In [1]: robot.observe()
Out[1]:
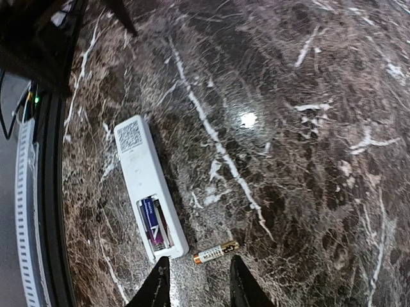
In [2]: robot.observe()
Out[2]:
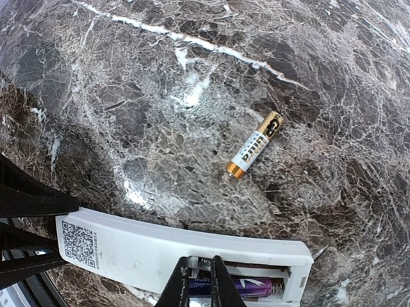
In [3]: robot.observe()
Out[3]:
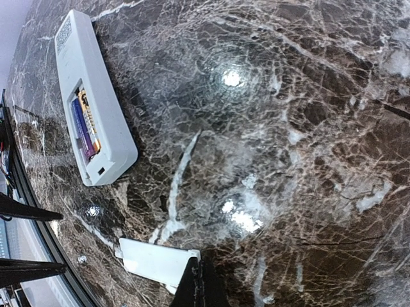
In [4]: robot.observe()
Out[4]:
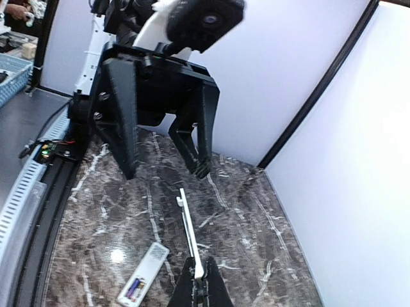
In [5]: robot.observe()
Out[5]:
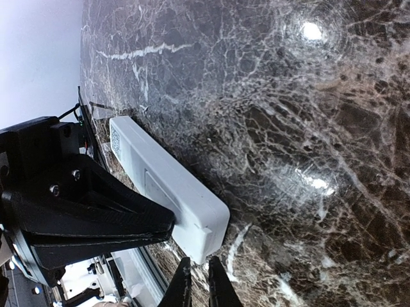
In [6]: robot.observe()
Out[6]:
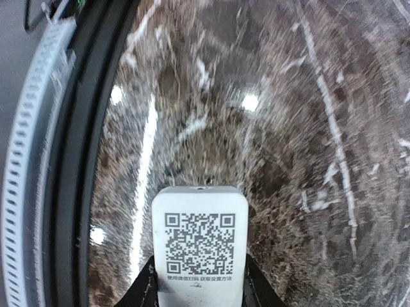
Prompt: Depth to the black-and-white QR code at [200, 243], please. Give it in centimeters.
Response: About 8.3 centimeters from the camera.

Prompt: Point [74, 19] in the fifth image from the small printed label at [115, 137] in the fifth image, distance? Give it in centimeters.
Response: That's roughly 52.6 centimeters.

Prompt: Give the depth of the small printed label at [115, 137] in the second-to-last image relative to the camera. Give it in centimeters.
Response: Looks like 18.5 centimeters.

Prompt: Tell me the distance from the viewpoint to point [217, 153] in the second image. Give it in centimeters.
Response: 12.7 centimeters.

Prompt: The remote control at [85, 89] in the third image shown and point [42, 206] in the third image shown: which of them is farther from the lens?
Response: point [42, 206] in the third image shown

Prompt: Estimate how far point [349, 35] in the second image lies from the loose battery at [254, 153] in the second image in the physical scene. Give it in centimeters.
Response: 12.1 centimeters

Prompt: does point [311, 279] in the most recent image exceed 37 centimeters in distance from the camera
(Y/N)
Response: N

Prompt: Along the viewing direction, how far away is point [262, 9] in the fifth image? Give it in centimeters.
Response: 6.8 centimeters.

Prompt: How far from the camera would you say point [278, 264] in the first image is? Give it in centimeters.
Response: Maybe 17.4 centimeters.

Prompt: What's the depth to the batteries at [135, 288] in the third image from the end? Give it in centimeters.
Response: Depth: 32.3 centimeters.

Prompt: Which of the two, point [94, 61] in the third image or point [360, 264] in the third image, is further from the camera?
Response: Point [94, 61] in the third image is the farther one.

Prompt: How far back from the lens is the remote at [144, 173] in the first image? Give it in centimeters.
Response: That's 20.4 centimeters.

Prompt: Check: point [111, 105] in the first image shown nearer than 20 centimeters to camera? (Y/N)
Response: N

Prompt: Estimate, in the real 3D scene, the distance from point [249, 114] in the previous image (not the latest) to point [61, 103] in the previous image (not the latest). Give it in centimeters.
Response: It's about 68.6 centimeters.

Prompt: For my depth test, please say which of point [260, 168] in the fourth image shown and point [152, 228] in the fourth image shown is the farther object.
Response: It's point [260, 168] in the fourth image shown.

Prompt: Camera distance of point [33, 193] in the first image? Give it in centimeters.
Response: Estimated at 25.9 centimeters.

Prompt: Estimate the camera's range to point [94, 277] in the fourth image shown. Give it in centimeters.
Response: 31.4 centimeters.

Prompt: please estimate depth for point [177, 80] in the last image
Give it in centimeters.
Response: The depth is 18.6 centimeters.

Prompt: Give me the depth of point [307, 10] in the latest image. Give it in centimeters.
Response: 19.4 centimeters, roughly.

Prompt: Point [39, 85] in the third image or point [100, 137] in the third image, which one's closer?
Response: Point [100, 137] in the third image is nearer.

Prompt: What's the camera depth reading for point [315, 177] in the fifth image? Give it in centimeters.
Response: It's 6.7 centimeters away.

